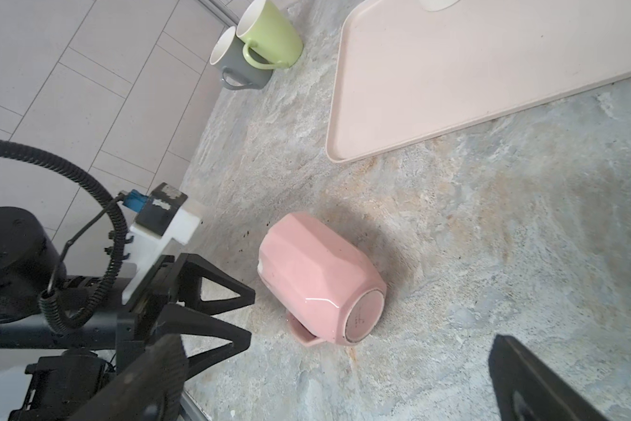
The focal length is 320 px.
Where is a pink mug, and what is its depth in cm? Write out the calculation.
Pixel: (321, 276)
Edge pixels: (277, 222), (361, 339)
Apparent size = √((361 - 277)² + (339 - 222)²) = 144 px
Physical size ≈ 12.9 cm
Distance from the camera = focal length · physical size / apparent size = 320 · 12.9 / 144 = 28.7 cm
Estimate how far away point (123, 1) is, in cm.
74.8
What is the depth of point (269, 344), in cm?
37.3
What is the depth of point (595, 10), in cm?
27.1
